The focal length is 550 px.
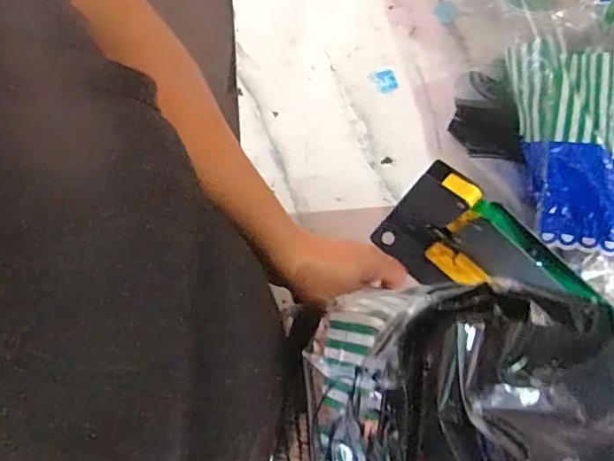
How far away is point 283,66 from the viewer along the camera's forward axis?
575 millimetres

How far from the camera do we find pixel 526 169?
0.511 meters

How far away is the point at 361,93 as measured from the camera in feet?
1.874

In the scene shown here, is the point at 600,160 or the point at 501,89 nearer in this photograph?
the point at 600,160

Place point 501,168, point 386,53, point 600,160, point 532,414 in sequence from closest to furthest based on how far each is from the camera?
point 532,414 → point 600,160 → point 501,168 → point 386,53

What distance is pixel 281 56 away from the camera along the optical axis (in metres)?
0.575

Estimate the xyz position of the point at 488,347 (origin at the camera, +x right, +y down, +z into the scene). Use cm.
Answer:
(8.0, 5.1, 24.2)

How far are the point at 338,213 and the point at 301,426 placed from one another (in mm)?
258

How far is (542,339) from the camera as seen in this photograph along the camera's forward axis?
23.8 cm

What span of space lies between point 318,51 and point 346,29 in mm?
40

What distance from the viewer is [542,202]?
50.7 centimetres

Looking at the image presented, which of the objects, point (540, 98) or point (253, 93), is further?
point (253, 93)

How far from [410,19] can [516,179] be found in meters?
0.212

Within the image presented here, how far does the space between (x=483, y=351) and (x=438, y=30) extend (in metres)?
0.446

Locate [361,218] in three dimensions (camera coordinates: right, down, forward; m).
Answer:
(0.055, -0.012, 0.544)

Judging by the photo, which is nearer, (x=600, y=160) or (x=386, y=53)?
(x=600, y=160)

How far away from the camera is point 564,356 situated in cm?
23.3

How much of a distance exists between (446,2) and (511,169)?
0.209 metres

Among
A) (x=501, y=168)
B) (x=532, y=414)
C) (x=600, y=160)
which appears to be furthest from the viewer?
(x=501, y=168)

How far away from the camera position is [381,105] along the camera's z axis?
0.572 m

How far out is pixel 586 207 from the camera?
1.589 feet

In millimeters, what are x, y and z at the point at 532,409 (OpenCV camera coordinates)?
(92, 73, 226)

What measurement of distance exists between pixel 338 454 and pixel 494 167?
1.123ft
